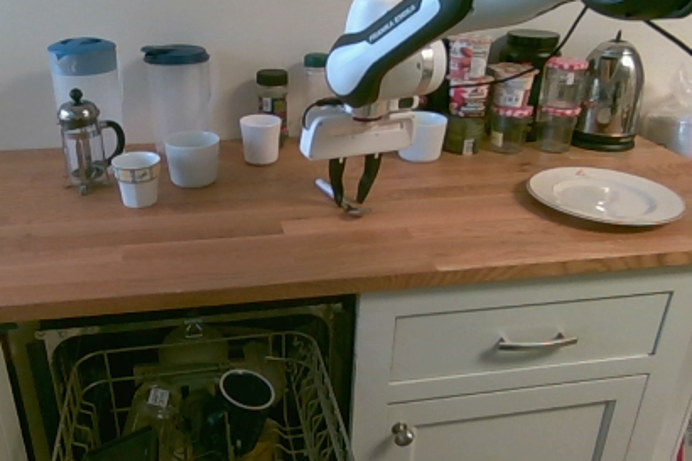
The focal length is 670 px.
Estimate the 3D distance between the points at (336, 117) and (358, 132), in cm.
5.3
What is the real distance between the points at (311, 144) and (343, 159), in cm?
7.5
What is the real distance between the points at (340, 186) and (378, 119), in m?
0.132
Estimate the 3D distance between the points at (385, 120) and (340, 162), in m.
0.099
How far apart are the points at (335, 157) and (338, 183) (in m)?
0.049
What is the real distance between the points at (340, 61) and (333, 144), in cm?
19.9
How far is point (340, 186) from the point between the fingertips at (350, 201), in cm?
5.1
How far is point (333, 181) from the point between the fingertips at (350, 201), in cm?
5.8
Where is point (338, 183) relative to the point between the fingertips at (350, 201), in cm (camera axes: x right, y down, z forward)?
-2.4, -3.0, -4.4
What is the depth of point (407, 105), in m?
1.070
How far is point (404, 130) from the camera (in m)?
1.111
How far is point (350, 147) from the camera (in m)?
1.087
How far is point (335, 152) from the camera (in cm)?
108.0
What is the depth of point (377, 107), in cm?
103.6
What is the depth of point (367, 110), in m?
1.035
